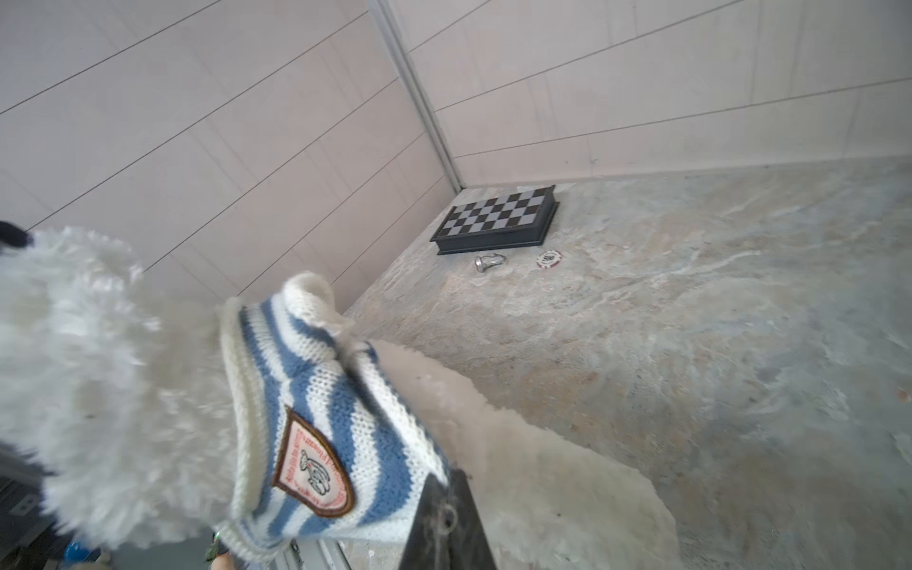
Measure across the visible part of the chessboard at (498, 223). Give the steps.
Real size ≈ 25.4 cm
Opposite edges: (432, 237), (554, 213)
Size in the image = √((554 − 432)² + (237 − 213)²) = 124 px
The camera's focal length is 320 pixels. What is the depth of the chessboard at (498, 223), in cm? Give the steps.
Distance from the camera = focal length × real size ÷ size in the image = 320 × 25.4 ÷ 124 = 65.5 cm
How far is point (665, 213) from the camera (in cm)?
48.5
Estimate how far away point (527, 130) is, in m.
0.70
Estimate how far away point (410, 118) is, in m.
0.83
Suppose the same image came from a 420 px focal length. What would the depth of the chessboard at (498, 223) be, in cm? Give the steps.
Distance from the camera = focal length × real size ÷ size in the image = 420 × 25.4 ÷ 124 = 86.0 cm
